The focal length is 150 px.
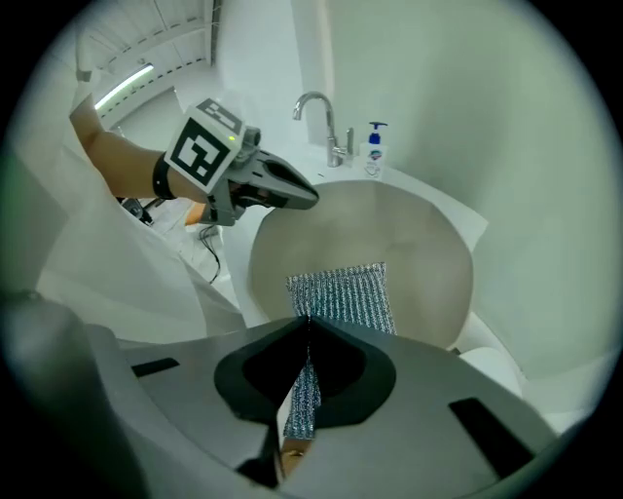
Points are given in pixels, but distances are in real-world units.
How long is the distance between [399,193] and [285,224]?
222mm

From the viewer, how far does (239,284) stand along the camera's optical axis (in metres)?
0.259

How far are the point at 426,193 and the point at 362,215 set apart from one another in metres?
0.217

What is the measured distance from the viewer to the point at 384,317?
0.357ft

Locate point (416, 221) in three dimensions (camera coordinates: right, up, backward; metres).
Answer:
(0.196, 0.047, -0.241)

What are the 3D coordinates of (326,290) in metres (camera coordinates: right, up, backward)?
(0.013, -0.038, -0.122)

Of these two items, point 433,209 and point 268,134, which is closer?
point 433,209

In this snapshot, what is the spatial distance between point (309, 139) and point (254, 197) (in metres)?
0.668

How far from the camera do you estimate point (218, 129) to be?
0.312 ft

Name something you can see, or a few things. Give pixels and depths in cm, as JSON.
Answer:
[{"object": "sink", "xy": [398, 239], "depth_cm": 26.6}, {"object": "scrubber", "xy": [342, 296], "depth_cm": 11.9}]

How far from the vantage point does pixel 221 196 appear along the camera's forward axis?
0.145 m

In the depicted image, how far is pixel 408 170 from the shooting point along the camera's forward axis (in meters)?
0.443

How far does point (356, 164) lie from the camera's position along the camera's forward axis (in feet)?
1.570

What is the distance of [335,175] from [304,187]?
1.090 feet

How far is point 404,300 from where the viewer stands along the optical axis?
200 mm

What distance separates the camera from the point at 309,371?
0.104 m

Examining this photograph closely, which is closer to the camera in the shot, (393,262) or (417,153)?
(393,262)

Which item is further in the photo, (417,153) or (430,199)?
(417,153)
